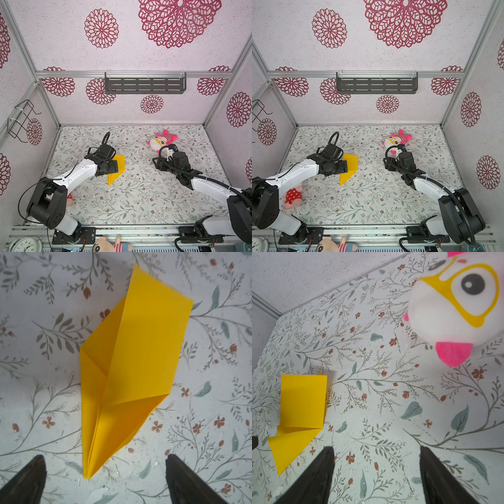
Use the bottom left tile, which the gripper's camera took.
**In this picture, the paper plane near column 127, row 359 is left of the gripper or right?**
right

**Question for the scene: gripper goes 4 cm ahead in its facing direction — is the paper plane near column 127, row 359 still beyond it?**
Yes.

